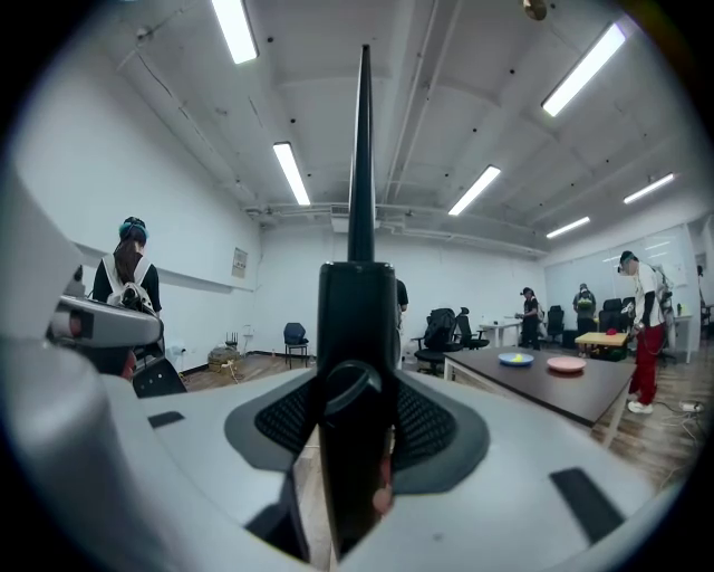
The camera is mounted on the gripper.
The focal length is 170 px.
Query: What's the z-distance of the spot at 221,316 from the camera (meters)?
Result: Around 2.505m.
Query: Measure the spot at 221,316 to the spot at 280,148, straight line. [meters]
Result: Around 2.836m.
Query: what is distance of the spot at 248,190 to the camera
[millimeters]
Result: Around 2336mm.
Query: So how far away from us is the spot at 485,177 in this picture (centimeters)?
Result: Around 160.7cm.
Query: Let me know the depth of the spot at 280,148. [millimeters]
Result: Around 1413mm.
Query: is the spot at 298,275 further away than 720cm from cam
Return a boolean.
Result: False
